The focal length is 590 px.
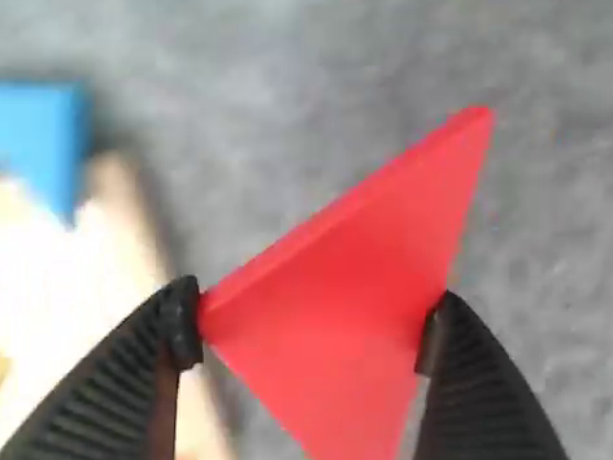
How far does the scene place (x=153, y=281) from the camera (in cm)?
15.8

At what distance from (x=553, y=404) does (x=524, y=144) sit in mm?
92

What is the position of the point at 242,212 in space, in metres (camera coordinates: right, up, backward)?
(-0.017, 0.005, -0.156)

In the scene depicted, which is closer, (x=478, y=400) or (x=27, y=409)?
(x=478, y=400)

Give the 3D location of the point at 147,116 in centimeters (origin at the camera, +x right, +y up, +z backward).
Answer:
(-3.9, 2.8, -14.1)

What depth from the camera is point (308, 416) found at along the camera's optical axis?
5.16 inches

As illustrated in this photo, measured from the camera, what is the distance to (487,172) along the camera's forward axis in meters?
0.150

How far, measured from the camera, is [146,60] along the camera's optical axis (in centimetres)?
13.3

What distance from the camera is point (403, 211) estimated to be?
4.21 inches

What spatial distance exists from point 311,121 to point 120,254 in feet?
0.201

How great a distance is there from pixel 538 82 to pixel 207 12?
7.7 centimetres

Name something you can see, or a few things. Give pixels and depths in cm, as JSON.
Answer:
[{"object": "grey mat", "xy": [411, 5], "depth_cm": 12.8}, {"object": "blue triangle", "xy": [22, 127], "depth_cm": 13.0}, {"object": "red triangle", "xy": [365, 277], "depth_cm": 11.3}, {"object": "wooden tray", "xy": [144, 226], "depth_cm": 15.4}]

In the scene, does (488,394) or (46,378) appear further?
(46,378)

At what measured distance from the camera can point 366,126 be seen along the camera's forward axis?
14.3cm

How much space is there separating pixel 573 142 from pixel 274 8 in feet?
0.256

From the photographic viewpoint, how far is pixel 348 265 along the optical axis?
11.0 centimetres

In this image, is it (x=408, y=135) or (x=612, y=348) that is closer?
(x=408, y=135)

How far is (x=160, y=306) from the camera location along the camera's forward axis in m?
0.108
